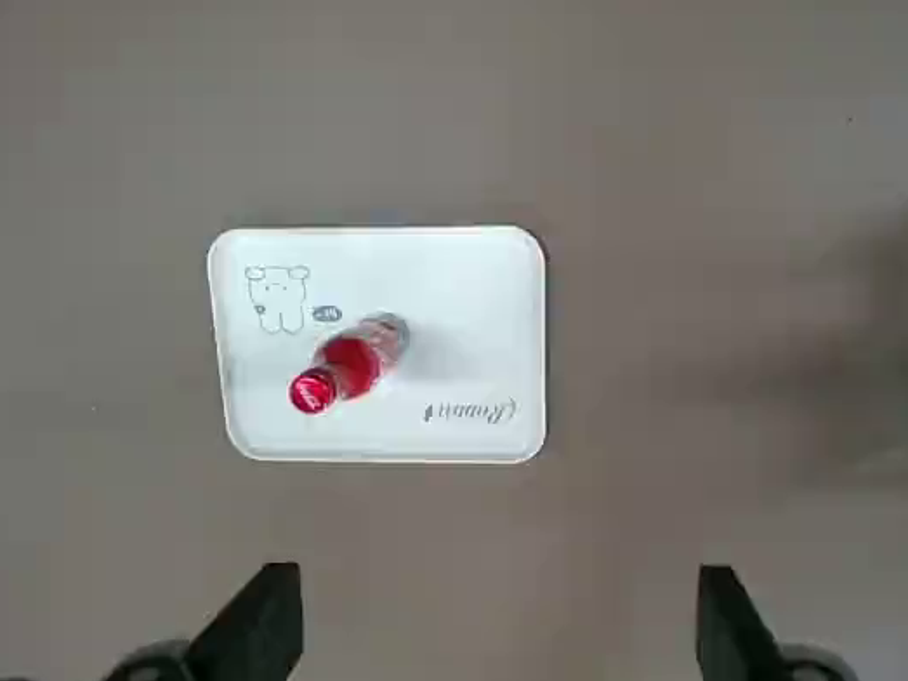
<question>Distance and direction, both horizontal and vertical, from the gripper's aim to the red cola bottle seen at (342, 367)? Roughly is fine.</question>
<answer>left: 0.14 m, up: 0.00 m</answer>
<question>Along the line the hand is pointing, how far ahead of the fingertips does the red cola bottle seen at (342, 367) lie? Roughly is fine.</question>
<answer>approximately 0.33 m</answer>
